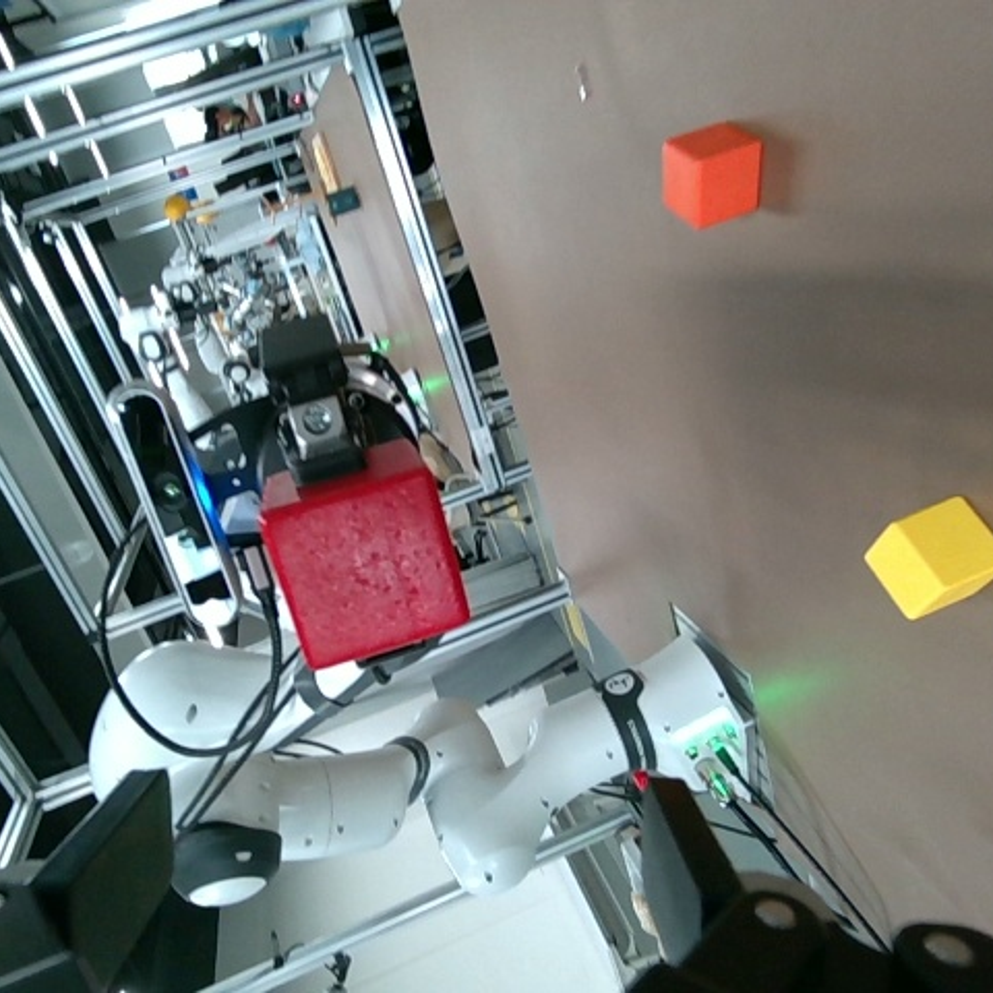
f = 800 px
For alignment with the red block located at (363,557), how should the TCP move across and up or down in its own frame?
0.016 m left; 0.038 m up
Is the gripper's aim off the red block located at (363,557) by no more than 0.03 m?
no
